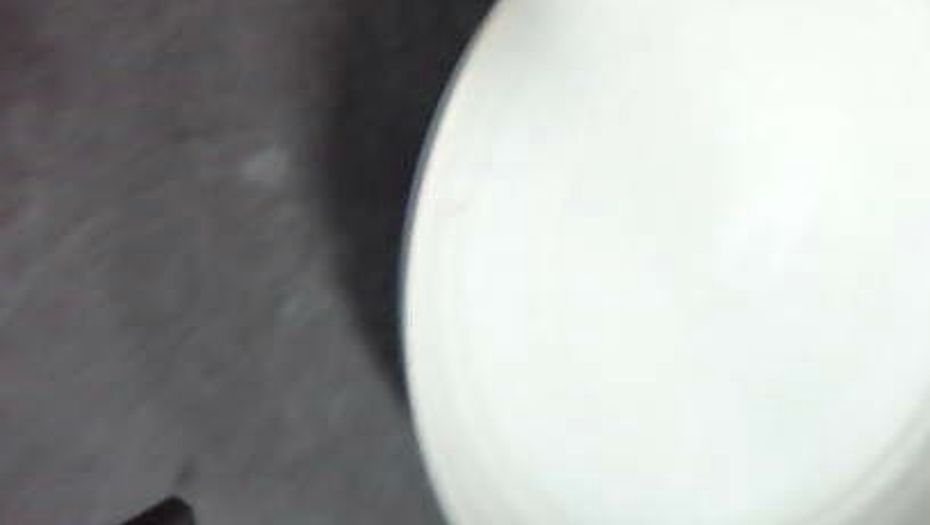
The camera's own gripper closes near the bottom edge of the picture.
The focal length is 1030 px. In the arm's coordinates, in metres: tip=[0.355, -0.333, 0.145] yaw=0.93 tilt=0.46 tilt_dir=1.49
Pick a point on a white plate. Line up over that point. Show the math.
White plate: pixel (764, 220)
Going straight down, the gripper lands at: (408, 367)
Error right in the picture: about 0.094 m
Error up in the picture: about 0.026 m
Picture right, in the arm's axes = (cos(yaw), sin(yaw)) = (cos(0.93), sin(0.93)) = (0.598, 0.802)
Picture up, in the arm's axes = (-sin(yaw), cos(yaw)) = (-0.802, 0.598)
Move = error right * picture right + error up * picture up = 0.094 * (0.598, 0.802) + 0.026 * (-0.802, 0.598) = (0.035, 0.091) m
New position = tip + move = (0.355, -0.333) + (0.035, 0.091) = (0.390, -0.242) m
Distance to move = sqrt(0.035^2 + 0.091^2) = 0.097 m
Already lined up (within 0.02 m)? 0.097 >= 0.02, so no
